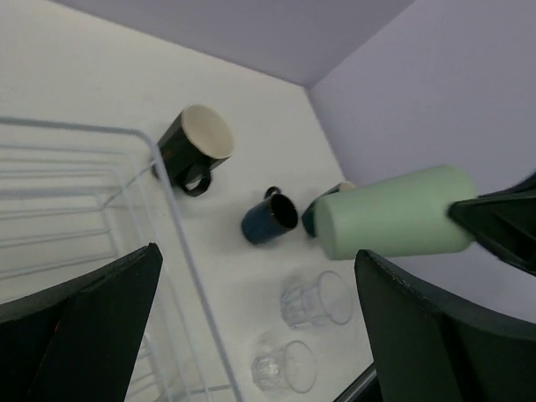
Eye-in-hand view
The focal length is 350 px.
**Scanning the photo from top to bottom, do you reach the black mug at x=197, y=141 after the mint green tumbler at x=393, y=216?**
No

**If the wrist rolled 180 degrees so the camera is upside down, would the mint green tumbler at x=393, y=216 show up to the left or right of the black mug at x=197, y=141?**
Left

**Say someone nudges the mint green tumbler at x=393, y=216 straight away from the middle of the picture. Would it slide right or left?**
Right

